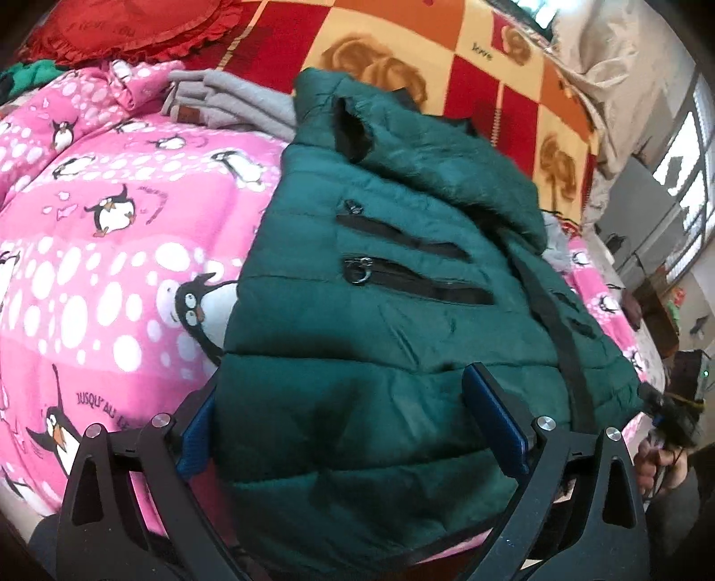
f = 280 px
Is the camera closer to point (441, 359) than to point (442, 198)? True or false?
true
Estimate how far from the lens point (237, 330) is. I need it in millimetres. Roughly is fine. Reply in plain English.
From the lens, point (237, 330) is about 102 mm away.
Which is the far one, point (466, 196) or point (347, 278)? Reply in plain English.
Of point (466, 196) and point (347, 278), the one with the larger depth is point (466, 196).
How far does point (215, 335) sit from point (441, 359) (millimetres)? Roughly is fine. Reply in plain English.
The segment joining point (441, 359) and point (215, 335) has a length of 107 mm.
Is the gap between the camera and point (365, 346) smaller than 300 mm? True or false?
true
So how far is point (442, 198) from point (347, 278) (millimetres)? Roughly is fine. Reply in plain English.
Point (347, 278) lies at a distance from point (442, 198) of about 180 mm.
I'd like the distance from the camera to point (215, 335). I need it in millimetres. Roughly is fine. Reply in plain English.
The camera depth at point (215, 335) is 114 mm.
